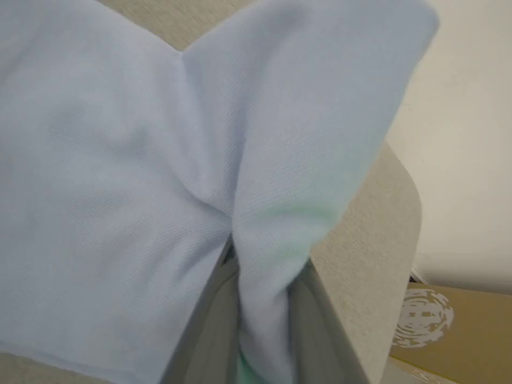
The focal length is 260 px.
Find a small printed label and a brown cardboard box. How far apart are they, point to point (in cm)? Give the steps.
Small printed label: at (426, 319), depth ≈ 72.4 cm
Brown cardboard box: at (478, 337), depth ≈ 61.1 cm
Difference in the image plane ≈ 6.1 cm
Depth difference = 72.4 - 61.1 = 11.3 cm
Total distance = √(difference in the image plane² + depth difference²) = √(6.1² + 11.3²) = 12.8 cm
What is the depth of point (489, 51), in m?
0.342
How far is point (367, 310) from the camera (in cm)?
30.5
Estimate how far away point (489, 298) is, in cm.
65.4
